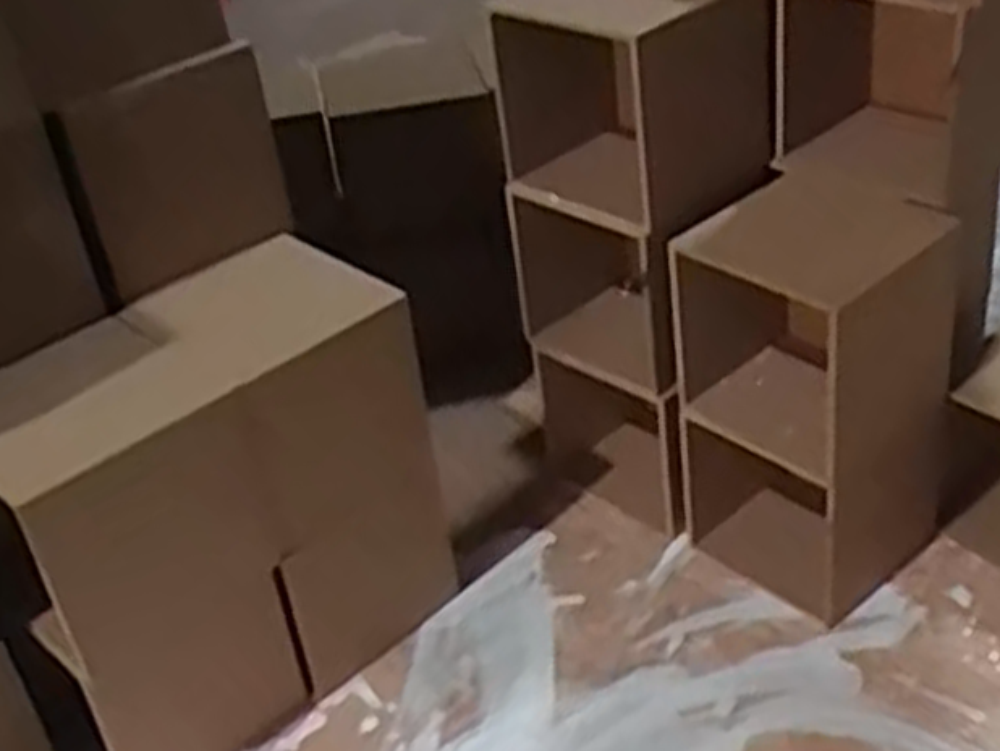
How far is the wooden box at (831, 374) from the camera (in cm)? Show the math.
Opposite edges: (842, 181), (828, 624)
Physical span ≈ 25.5 cm
Apparent span = √((842 − 828)² + (624 − 181)²) = 443 px
Focal length ≈ 1250 px
Distance from the camera = focal length × physical span ÷ apparent span = 1250 × 25.5 ÷ 443 = 72.0 cm
